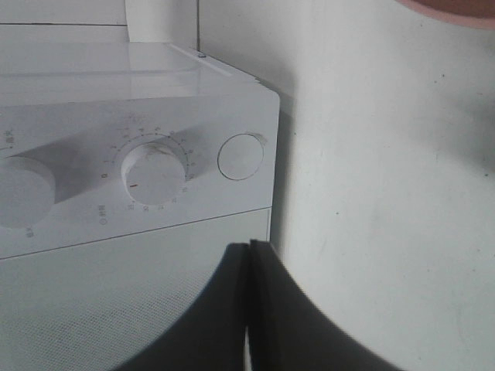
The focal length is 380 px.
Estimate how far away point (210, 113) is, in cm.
25.6
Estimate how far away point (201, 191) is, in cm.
27.4
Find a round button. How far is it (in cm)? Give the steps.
Pixel: (241, 157)
Edge pixels: (217, 156), (263, 156)
Size in pixels = 263 - 217 = 46 px
True size ≈ 3.5 cm
Depth = focal length · true size / size in pixels = 380 · 3.5 / 46 = 28.9 cm
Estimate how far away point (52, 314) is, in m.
0.27
